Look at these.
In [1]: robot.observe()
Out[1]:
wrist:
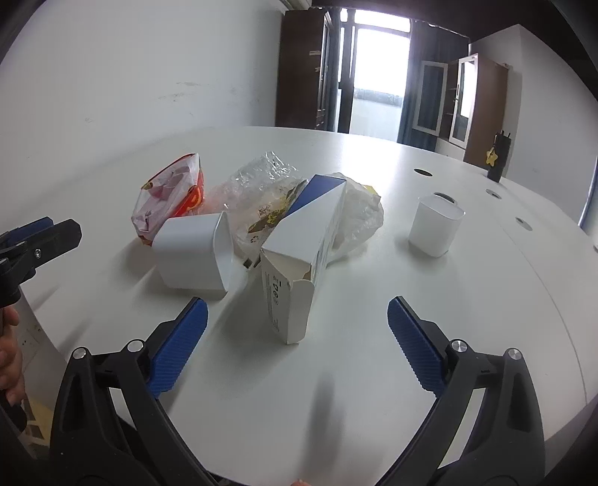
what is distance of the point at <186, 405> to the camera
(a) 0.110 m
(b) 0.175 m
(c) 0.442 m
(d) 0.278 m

(a) 0.110 m

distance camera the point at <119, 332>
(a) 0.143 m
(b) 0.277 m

(a) 0.143 m

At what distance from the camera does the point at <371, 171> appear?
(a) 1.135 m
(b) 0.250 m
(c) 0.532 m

(c) 0.532 m

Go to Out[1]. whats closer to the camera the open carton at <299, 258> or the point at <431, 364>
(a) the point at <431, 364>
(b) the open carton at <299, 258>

(a) the point at <431, 364>

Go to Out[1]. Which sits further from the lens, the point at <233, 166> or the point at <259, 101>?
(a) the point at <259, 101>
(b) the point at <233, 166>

(a) the point at <259, 101>

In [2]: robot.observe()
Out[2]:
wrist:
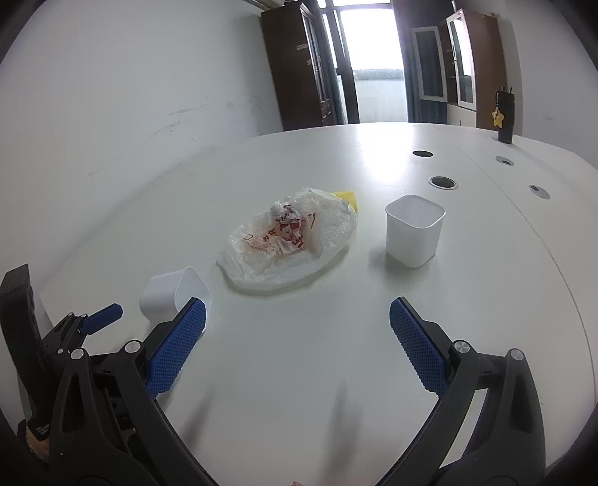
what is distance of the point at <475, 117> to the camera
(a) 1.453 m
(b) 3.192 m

(a) 1.453 m

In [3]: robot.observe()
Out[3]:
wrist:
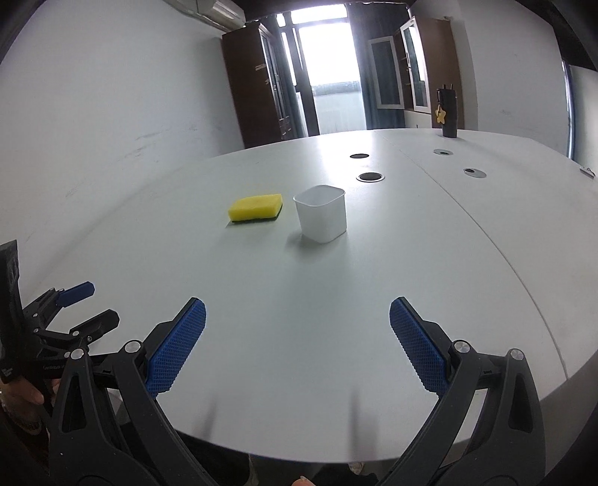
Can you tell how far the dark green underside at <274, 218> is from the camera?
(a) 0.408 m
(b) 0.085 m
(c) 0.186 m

(a) 0.408 m

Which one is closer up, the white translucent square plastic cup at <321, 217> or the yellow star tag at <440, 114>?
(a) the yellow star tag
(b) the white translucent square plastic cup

(b) the white translucent square plastic cup

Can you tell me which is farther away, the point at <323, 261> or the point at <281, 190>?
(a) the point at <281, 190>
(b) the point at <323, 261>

(a) the point at <281, 190>

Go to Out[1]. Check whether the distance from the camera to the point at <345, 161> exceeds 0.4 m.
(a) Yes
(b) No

(a) Yes

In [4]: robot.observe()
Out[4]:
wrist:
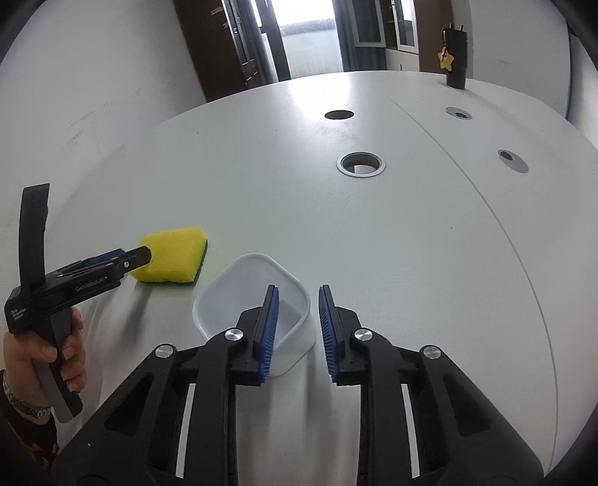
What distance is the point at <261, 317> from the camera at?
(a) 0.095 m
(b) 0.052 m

(a) 0.095 m

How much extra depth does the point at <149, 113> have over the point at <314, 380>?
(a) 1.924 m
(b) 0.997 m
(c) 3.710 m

(b) 0.997 m

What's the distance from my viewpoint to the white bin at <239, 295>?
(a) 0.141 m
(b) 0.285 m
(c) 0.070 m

(a) 0.141 m

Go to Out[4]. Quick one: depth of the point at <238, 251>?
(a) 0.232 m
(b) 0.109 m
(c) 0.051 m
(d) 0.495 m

(a) 0.232 m

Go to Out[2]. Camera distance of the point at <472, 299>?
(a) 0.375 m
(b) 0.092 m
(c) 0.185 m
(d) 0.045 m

(c) 0.185 m

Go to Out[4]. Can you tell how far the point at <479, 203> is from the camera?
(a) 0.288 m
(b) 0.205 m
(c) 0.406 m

(b) 0.205 m

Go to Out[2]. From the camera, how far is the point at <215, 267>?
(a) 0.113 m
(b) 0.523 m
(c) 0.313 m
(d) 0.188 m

(c) 0.313 m

